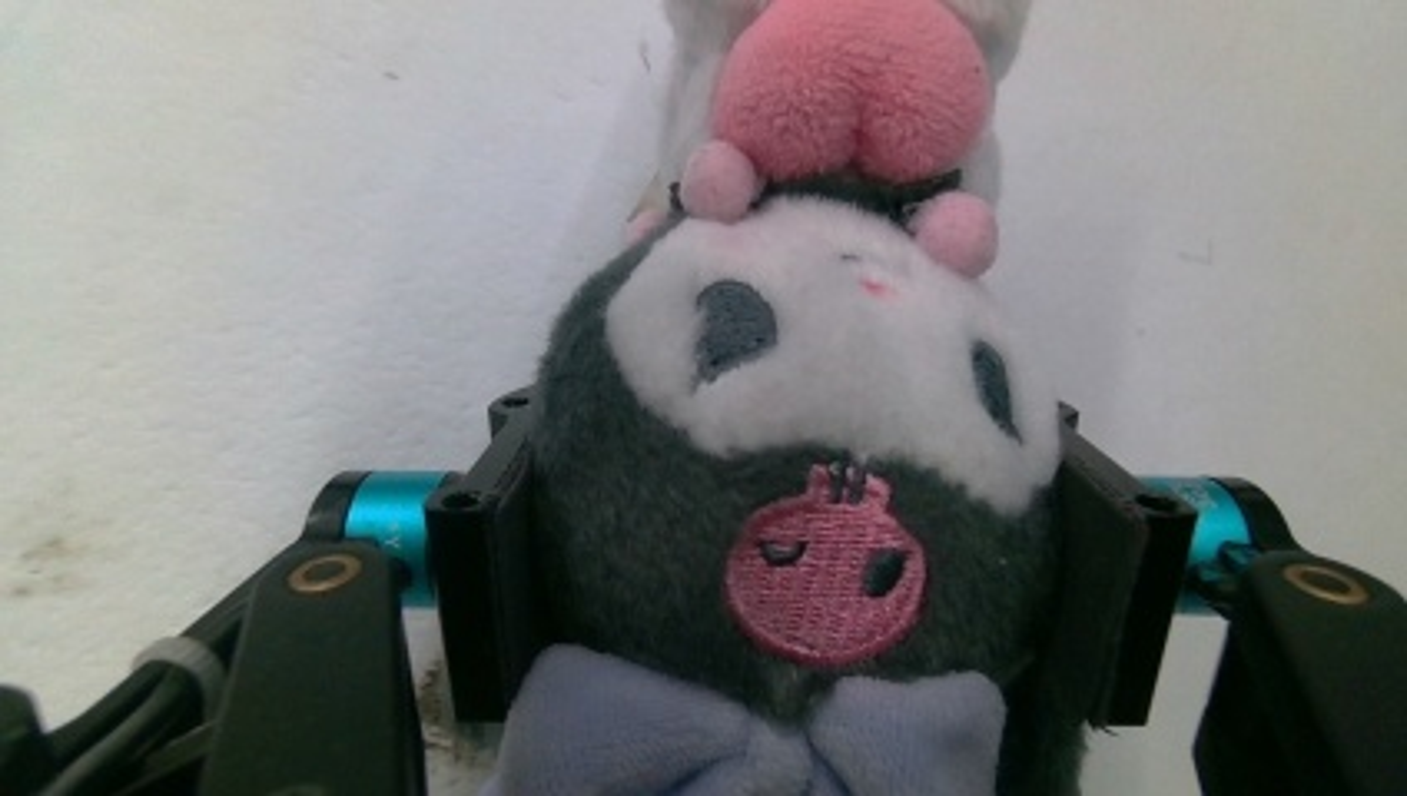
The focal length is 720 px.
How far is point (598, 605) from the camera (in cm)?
6.2
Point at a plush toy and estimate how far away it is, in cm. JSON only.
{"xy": [798, 439], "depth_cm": 5.8}
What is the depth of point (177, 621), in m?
0.118
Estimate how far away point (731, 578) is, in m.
0.058
